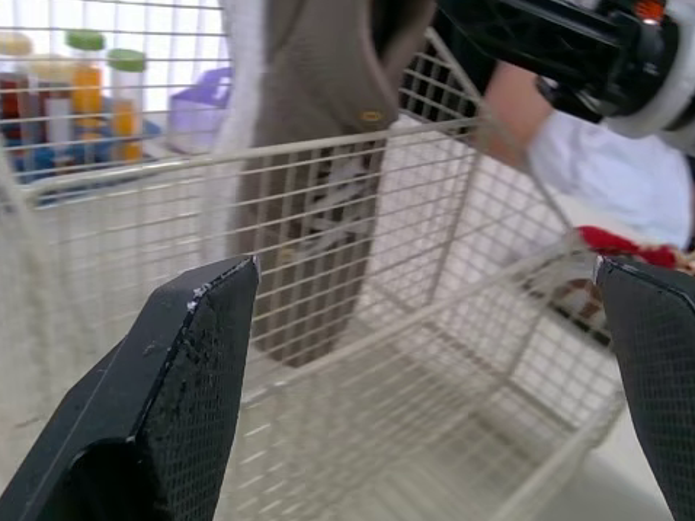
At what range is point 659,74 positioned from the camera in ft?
0.773

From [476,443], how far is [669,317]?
31.0cm

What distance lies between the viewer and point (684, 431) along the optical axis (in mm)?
73

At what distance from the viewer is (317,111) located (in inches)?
9.45

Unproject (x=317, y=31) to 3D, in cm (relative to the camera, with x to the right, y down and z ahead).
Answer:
(-1.1, -8.9, 22.0)

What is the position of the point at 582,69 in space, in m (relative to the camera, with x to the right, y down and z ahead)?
(0.099, -0.080, 0.231)

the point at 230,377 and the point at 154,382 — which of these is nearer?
the point at 154,382

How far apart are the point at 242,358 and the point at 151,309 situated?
2.3 cm

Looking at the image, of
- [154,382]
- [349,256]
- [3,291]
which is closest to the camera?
[154,382]

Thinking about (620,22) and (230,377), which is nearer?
(230,377)

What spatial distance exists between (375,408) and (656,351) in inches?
11.82

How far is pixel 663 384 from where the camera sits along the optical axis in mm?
78

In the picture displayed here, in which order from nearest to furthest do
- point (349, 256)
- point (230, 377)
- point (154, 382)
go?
point (154, 382) → point (230, 377) → point (349, 256)

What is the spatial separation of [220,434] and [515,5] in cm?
19.9

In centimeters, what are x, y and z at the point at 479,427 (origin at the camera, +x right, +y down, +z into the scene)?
(8.7, 10.9, 37.5)

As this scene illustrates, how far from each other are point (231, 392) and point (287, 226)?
0.183m

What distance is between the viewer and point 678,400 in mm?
74

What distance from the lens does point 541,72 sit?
0.772ft

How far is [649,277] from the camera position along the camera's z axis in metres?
0.084

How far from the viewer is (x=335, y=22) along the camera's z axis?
0.216 m

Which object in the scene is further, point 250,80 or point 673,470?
point 250,80

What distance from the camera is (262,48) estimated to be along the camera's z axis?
0.229 metres
